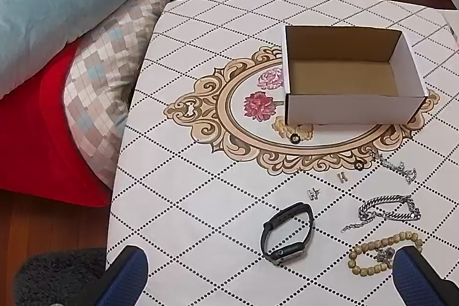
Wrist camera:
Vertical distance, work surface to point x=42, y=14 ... 0.138 m
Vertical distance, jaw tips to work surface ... 0.210 m
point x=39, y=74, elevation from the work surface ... 0.067 m
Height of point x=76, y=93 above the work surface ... 0.032 m
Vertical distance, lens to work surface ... 0.344 m
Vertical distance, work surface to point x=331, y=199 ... 0.000 m
